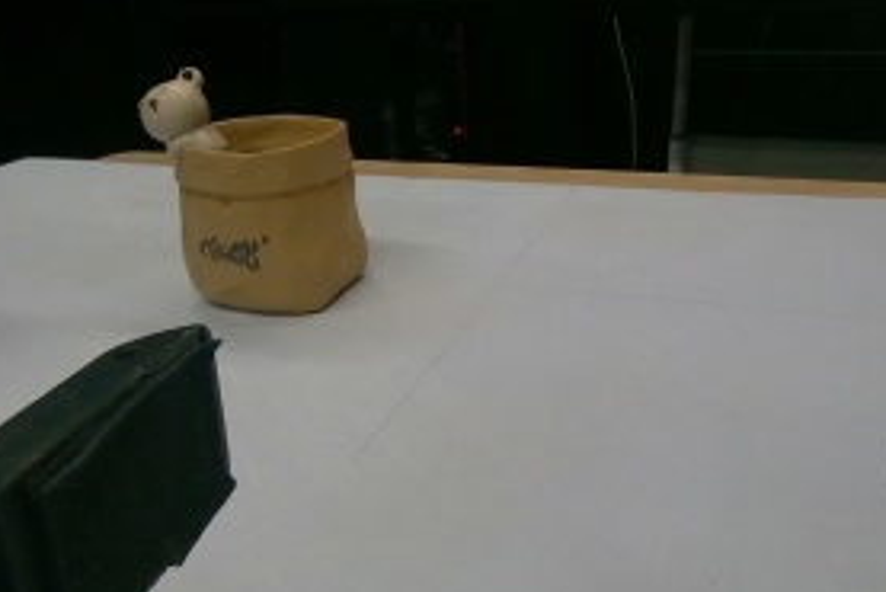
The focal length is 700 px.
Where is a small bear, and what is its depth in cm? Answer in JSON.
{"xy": [174, 107], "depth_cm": 28.6}
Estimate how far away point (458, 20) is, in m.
1.141
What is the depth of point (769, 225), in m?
0.379
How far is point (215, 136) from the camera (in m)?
0.300
